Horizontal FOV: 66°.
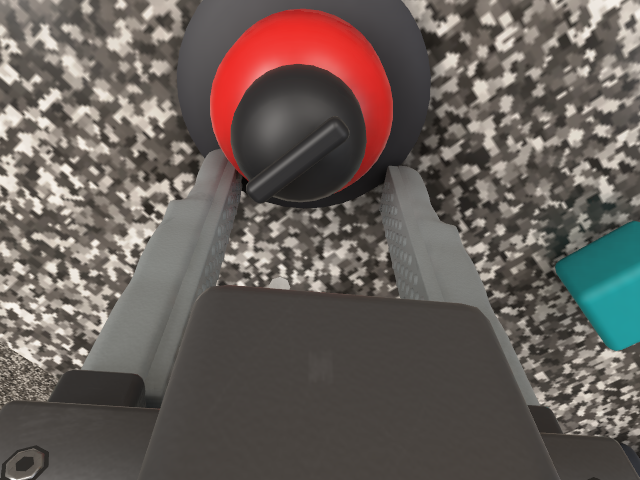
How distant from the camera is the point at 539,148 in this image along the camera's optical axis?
0.170m

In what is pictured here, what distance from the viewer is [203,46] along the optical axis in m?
0.144

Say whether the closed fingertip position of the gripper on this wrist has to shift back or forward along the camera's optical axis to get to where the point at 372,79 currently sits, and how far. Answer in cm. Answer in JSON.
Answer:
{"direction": "back", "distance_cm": 4.1}

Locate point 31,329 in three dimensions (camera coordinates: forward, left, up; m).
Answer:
(0.216, 0.128, -0.040)

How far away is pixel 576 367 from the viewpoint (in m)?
0.227

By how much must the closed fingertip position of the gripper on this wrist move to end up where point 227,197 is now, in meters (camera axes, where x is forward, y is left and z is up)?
(-0.033, 0.023, -0.009)

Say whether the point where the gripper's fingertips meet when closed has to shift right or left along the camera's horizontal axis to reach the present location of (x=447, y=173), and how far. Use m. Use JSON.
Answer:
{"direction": "right", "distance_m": 0.048}

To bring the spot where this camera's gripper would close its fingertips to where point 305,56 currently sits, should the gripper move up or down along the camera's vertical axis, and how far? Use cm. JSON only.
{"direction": "up", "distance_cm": 2.5}

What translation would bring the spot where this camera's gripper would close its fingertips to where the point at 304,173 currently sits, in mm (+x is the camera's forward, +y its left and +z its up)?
(-51, 1, -5)

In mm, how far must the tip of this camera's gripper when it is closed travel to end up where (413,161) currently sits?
37

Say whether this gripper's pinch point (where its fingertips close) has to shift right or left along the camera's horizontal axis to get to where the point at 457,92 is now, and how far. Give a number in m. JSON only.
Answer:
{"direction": "right", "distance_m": 0.047}

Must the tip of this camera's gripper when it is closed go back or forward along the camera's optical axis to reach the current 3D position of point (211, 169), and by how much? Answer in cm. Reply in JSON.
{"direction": "back", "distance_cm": 2.2}

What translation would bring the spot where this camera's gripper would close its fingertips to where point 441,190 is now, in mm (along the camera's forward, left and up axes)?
(11, -47, -2)

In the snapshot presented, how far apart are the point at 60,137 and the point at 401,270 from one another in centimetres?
12.6

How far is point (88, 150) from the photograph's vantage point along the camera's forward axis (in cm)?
17.1

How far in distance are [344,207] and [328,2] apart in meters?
0.071

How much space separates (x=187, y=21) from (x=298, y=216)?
75mm

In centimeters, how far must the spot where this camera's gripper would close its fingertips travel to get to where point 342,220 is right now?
2.5

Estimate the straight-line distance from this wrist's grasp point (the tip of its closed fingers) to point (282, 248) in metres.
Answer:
0.037

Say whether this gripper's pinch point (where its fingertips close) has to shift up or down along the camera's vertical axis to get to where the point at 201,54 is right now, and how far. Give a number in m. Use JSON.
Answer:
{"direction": "up", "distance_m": 0.035}
